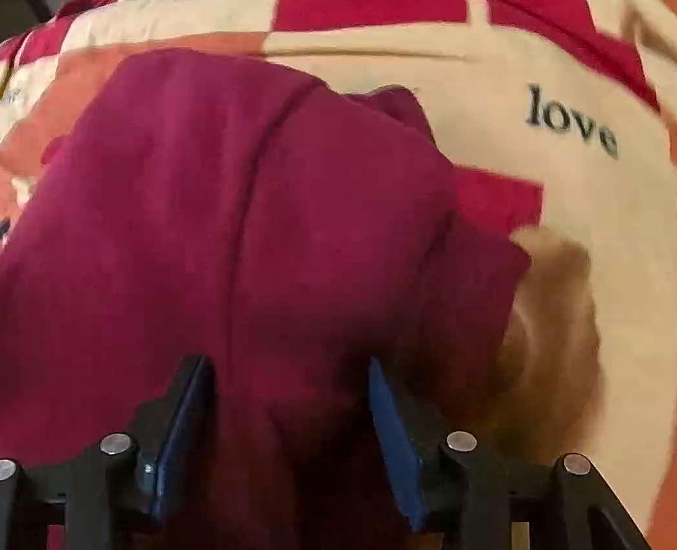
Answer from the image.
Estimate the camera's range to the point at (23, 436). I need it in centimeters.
10.5 cm
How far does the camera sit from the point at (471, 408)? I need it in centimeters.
13.1 cm
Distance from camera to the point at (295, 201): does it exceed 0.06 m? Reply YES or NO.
YES
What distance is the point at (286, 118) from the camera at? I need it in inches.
5.4 in
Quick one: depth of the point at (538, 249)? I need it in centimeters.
15.4 cm
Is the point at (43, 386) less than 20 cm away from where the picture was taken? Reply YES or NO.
YES
